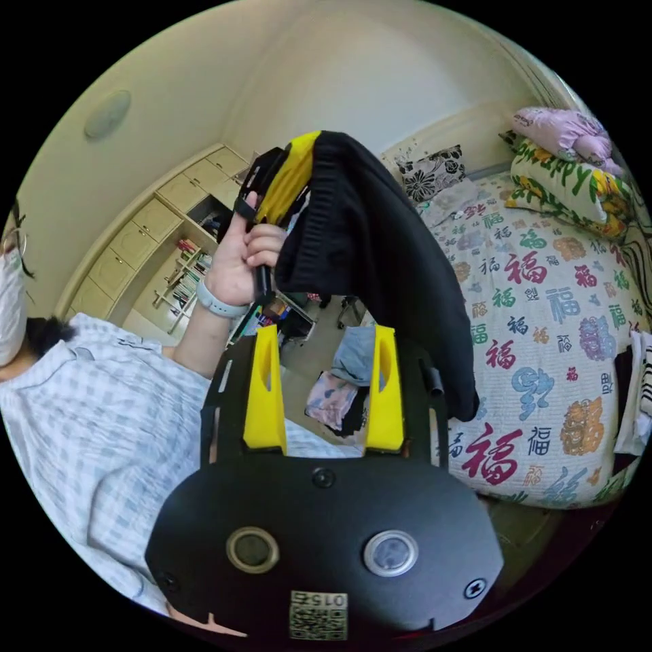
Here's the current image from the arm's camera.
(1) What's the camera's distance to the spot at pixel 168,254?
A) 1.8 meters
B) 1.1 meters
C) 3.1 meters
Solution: A
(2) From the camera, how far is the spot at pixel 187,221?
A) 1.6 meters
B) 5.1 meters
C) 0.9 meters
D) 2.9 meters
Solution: A
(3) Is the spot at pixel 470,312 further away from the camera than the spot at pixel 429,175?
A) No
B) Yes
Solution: A
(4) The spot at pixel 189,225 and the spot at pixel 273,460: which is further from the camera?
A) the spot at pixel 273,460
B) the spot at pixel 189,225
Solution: B
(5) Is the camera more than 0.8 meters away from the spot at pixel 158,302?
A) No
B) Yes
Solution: B
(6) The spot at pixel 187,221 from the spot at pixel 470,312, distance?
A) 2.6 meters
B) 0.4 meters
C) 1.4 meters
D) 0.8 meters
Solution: A
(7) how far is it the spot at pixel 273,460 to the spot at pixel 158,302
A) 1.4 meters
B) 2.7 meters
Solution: B
